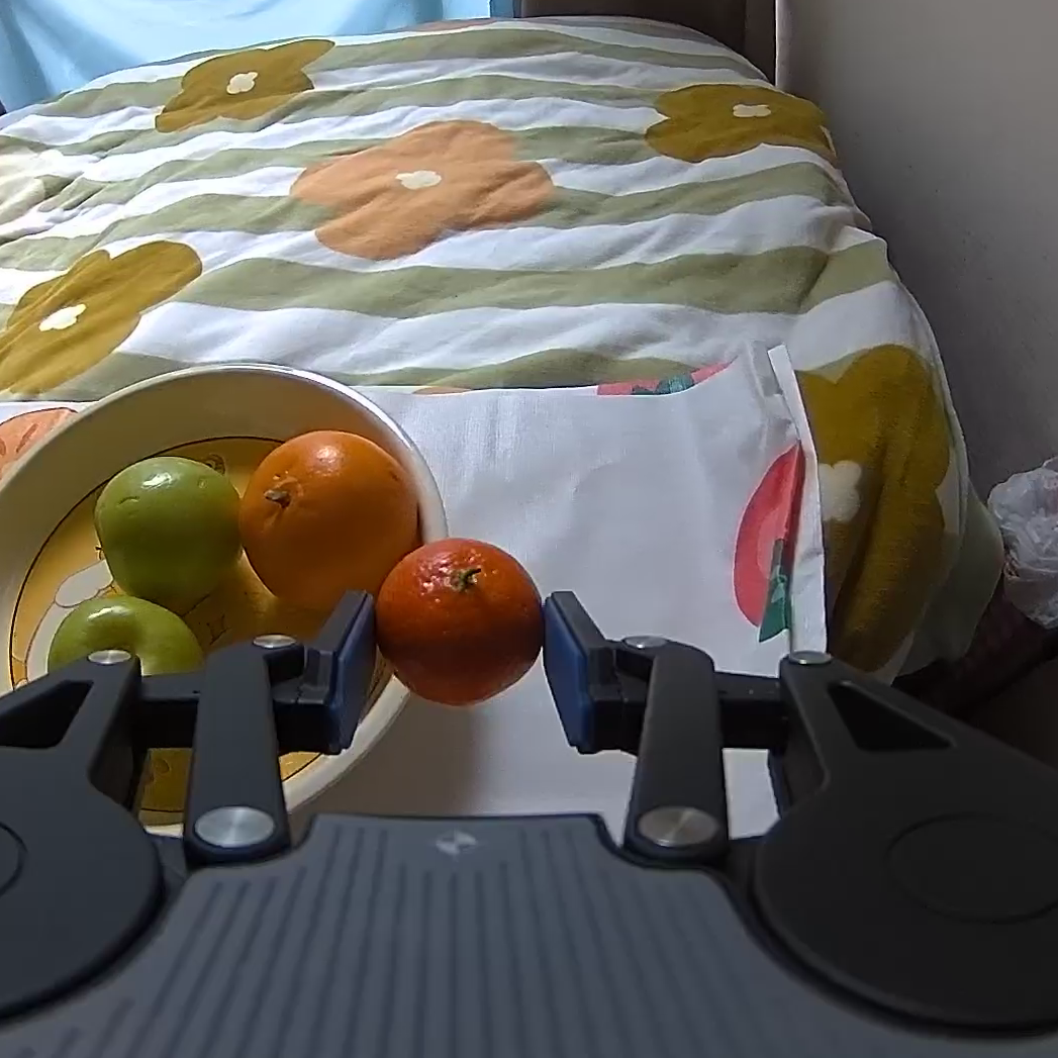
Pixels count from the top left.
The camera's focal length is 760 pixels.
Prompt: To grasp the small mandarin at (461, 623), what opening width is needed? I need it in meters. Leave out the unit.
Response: 0.031

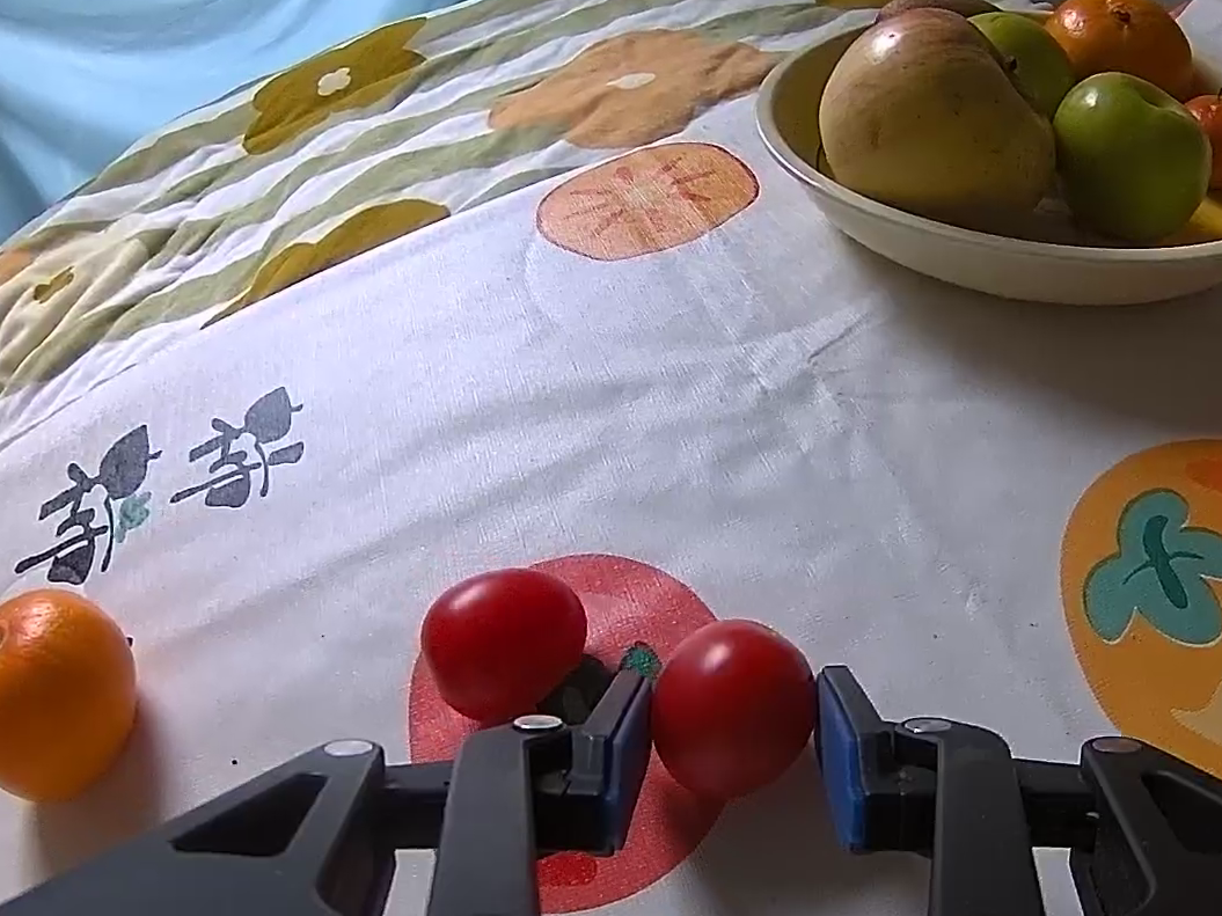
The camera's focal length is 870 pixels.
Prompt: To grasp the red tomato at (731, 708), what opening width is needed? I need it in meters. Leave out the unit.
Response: 0.031

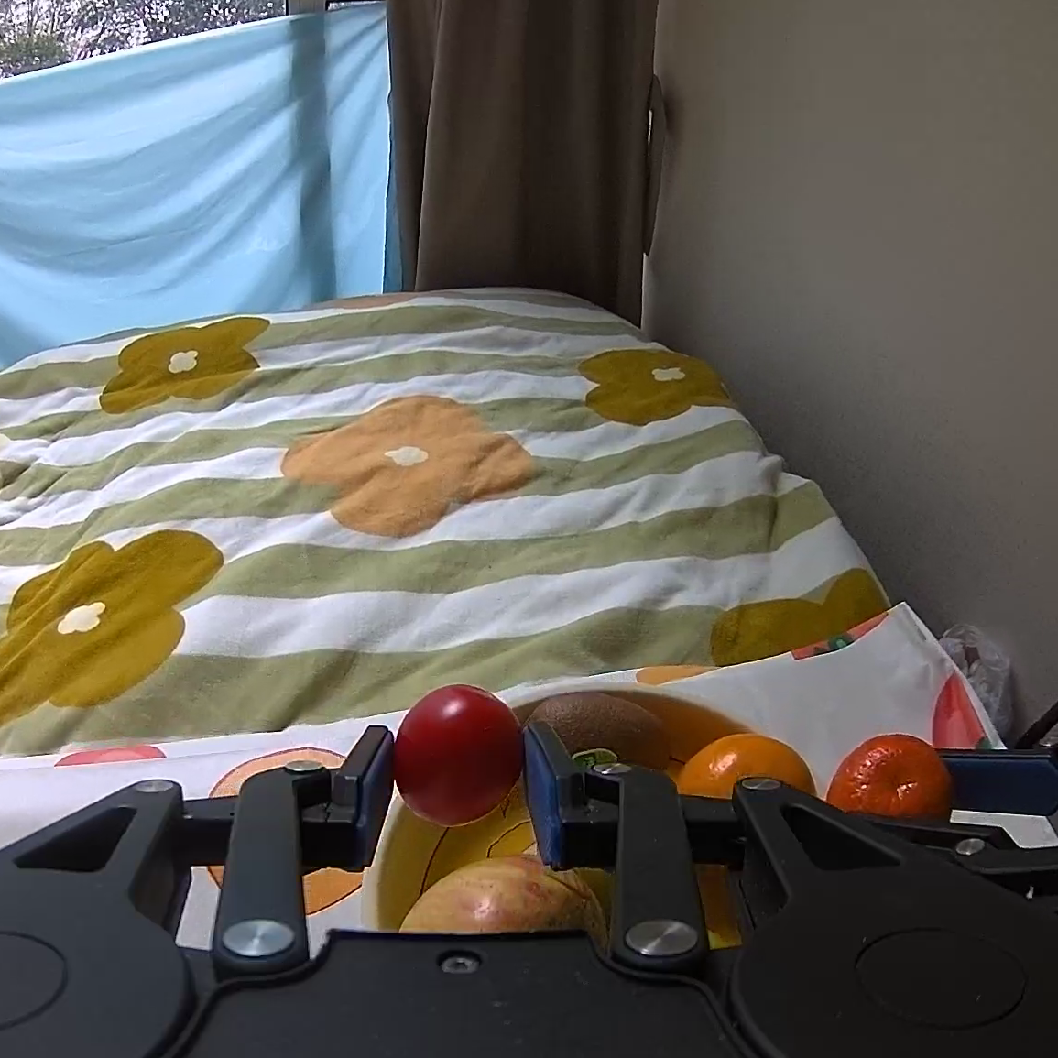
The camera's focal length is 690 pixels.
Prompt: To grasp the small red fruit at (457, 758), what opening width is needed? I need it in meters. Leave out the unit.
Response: 0.031

